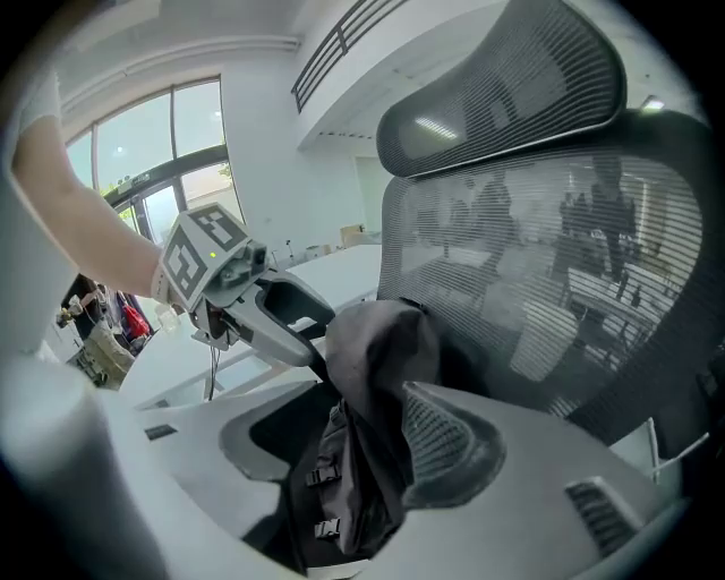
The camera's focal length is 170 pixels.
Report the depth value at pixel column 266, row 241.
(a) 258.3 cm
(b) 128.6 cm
a
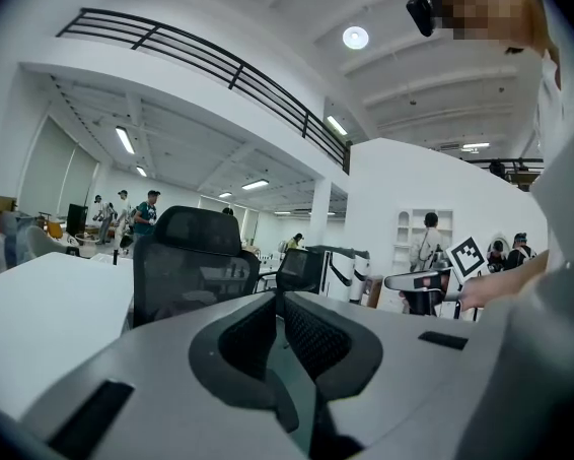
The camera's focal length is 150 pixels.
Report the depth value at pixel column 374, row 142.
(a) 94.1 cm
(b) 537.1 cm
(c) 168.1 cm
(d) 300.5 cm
d
